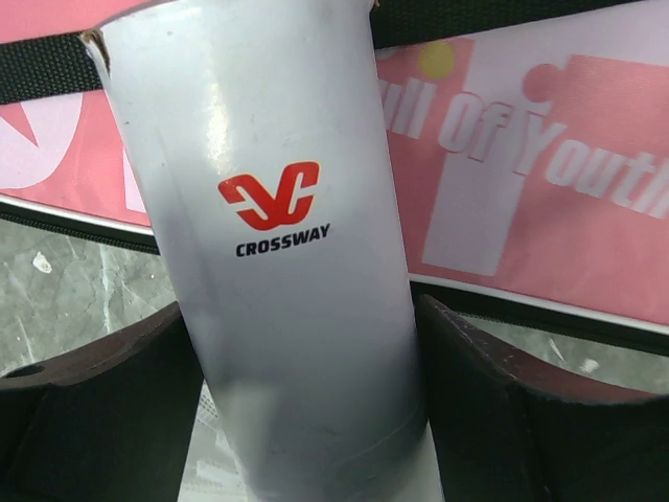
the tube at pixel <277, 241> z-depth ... 88 mm
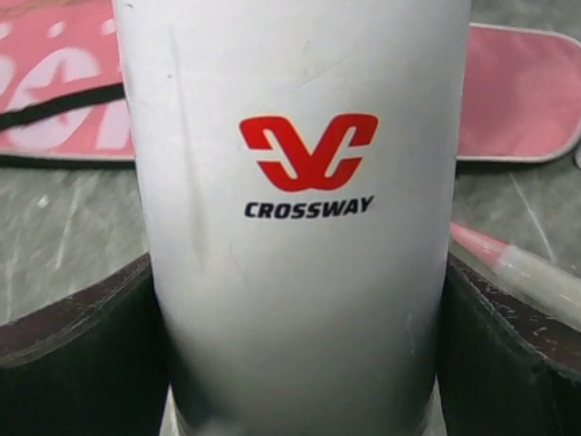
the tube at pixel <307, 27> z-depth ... 73 mm
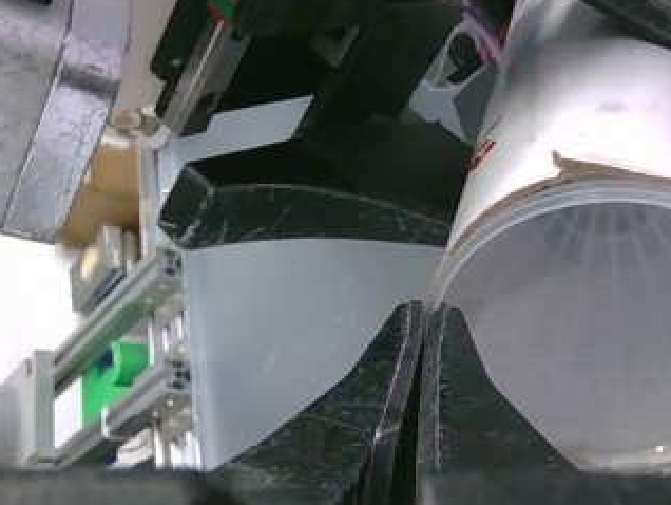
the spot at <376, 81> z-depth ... 230 mm
